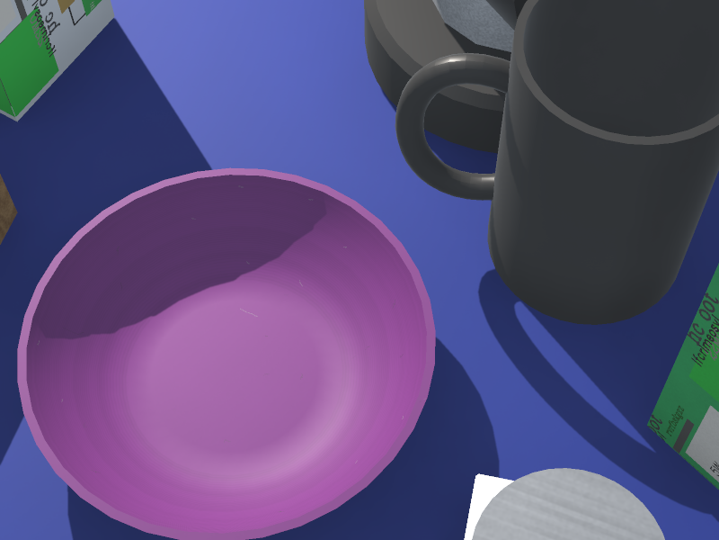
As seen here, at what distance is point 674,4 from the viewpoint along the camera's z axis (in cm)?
42.0

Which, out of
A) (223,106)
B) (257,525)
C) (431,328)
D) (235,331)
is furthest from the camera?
(223,106)

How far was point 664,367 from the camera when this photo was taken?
463mm

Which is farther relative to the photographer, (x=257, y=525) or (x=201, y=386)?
(x=201, y=386)

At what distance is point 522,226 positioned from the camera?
44.2 cm

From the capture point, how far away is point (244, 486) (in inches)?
17.14

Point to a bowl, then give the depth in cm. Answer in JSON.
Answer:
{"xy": [226, 355], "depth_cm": 46.4}

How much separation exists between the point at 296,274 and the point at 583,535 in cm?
29.2

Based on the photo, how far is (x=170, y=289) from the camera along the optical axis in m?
0.48

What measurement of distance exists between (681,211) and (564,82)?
0.237 feet

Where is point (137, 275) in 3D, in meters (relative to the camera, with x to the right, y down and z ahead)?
(-0.082, 0.002, 0.472)

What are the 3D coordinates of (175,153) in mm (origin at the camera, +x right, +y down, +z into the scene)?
(-74, -47, 514)

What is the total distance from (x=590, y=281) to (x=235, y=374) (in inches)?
5.12

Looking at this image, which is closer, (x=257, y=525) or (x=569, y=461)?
(x=257, y=525)

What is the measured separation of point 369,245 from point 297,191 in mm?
34

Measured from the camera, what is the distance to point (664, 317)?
47.4cm

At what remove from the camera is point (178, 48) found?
0.54 metres

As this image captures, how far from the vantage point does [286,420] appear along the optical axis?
0.45m
